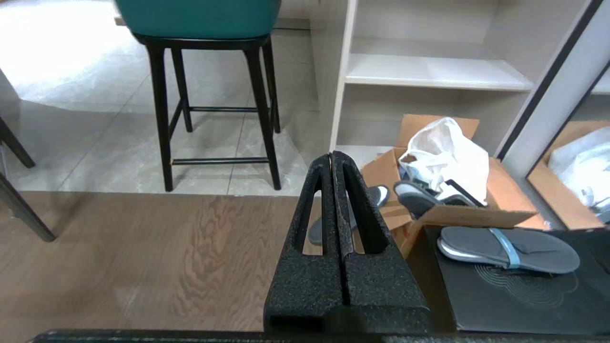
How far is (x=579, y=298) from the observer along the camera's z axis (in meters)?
0.657

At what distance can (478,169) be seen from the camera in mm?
897

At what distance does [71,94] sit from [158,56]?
1112mm

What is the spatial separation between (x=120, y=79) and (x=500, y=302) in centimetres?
199.5

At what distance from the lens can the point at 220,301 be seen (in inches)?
33.64

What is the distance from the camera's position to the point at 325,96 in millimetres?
1203

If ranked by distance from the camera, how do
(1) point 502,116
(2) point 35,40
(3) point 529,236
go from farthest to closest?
(2) point 35,40 → (1) point 502,116 → (3) point 529,236

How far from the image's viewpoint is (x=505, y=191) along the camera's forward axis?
0.920 metres

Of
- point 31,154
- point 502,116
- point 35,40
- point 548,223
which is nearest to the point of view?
point 548,223

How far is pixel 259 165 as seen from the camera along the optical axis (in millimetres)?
1275

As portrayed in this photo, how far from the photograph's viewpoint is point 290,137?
1.433 m

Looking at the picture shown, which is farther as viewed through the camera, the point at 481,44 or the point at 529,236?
the point at 481,44

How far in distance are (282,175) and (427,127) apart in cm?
57.5

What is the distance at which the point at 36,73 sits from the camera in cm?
175.2

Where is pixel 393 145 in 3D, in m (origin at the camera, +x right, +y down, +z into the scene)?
(0.344, -0.110, 1.226)

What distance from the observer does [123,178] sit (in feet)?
3.872

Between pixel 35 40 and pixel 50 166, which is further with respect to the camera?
pixel 35 40

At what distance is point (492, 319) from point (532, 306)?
10.0 centimetres

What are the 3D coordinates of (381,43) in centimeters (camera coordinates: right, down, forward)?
(26.1, -45.4, 108.3)

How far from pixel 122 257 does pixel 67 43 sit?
1922 mm

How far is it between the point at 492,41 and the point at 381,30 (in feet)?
1.288

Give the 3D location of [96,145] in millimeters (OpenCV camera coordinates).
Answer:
(-900, -117, 1316)

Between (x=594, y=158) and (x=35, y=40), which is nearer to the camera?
(x=594, y=158)
